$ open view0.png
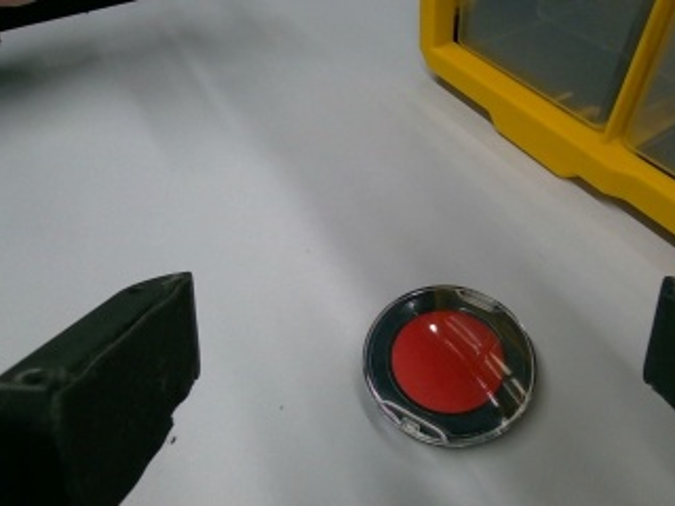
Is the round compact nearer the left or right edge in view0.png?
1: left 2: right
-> 2
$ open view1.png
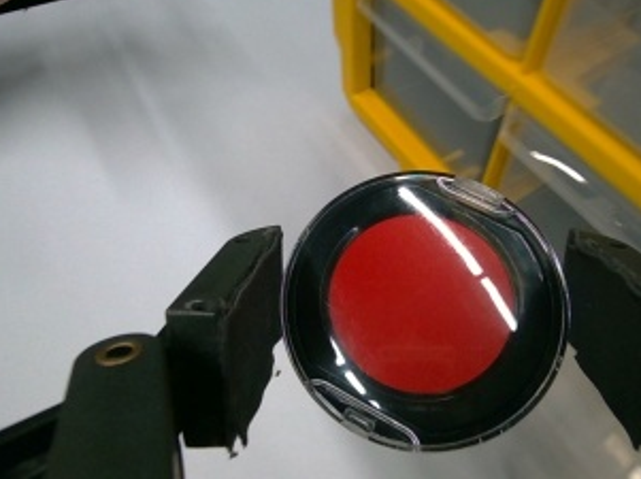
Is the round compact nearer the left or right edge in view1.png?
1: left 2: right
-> 2
